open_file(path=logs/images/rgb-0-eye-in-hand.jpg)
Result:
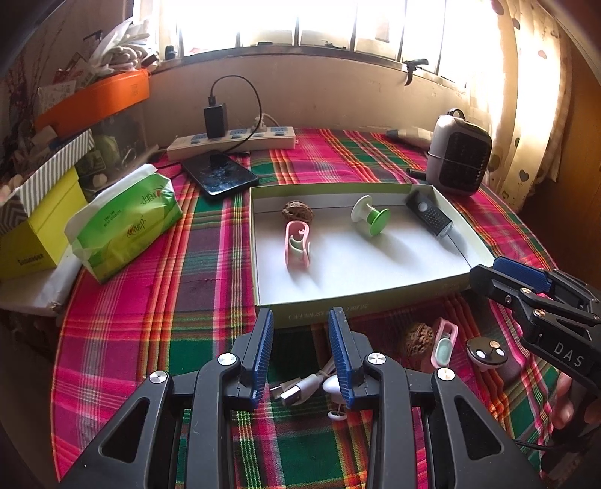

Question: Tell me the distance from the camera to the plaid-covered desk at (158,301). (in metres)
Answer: Around 0.177 meters

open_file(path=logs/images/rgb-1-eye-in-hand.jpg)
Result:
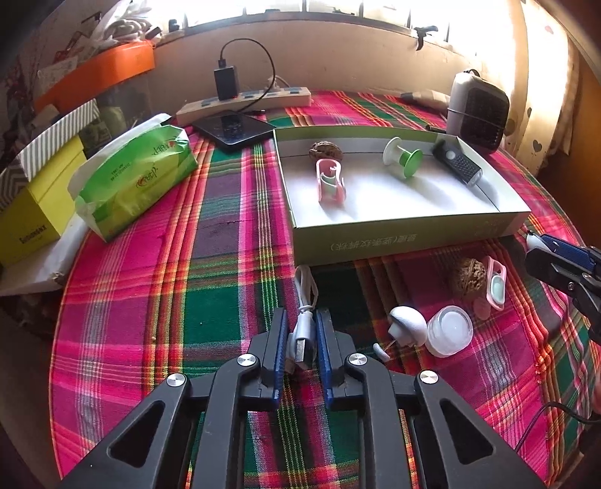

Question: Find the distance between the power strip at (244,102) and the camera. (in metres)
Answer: Around 0.338 meters

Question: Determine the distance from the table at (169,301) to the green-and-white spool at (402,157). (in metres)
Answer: Around 0.239 meters

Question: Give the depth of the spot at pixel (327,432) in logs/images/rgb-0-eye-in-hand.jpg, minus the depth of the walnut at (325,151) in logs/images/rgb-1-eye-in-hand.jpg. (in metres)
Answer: -0.079 meters

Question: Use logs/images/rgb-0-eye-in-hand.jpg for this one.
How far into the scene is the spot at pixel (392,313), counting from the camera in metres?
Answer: Around 0.181 meters

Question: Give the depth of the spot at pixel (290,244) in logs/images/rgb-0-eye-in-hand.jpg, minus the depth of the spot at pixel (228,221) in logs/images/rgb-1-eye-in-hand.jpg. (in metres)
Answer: 0.034 meters

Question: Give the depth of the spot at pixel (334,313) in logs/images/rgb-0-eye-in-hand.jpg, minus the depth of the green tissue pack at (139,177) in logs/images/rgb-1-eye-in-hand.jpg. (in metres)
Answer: -0.060 meters

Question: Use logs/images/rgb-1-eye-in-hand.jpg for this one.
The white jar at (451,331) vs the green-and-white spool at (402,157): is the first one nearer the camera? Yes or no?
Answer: Yes

